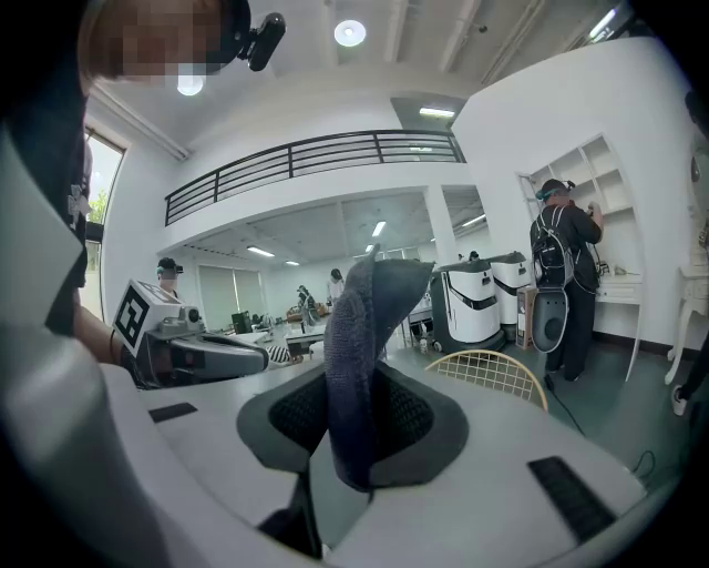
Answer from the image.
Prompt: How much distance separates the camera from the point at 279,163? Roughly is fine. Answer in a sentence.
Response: From the lens, the point at 279,163 is about 242 centimetres away.

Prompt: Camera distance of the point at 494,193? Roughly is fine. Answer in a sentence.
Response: The point at 494,193 is at a depth of 192 centimetres.

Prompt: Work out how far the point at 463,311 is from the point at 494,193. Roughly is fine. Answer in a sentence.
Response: The point at 494,193 lies at a distance from the point at 463,311 of about 191 centimetres.

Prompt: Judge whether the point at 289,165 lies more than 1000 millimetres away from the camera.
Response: Yes

